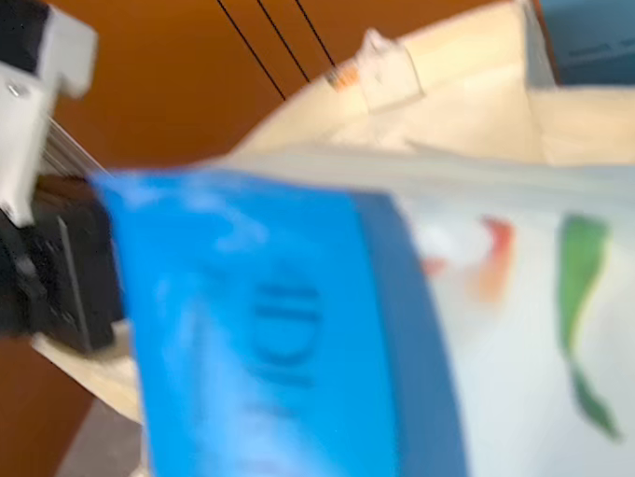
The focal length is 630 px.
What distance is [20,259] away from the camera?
12.84 inches

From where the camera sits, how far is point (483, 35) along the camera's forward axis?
0.390 meters

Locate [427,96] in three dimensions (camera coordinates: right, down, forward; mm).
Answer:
(72, -83, 409)

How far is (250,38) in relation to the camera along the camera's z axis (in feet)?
2.177

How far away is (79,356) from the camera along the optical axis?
0.358m

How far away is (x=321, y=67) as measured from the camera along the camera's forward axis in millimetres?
658

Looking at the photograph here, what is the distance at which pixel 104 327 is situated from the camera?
0.336 meters

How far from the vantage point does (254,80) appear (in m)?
0.704

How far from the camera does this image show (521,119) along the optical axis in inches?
14.83

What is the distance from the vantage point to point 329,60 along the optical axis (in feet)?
2.118
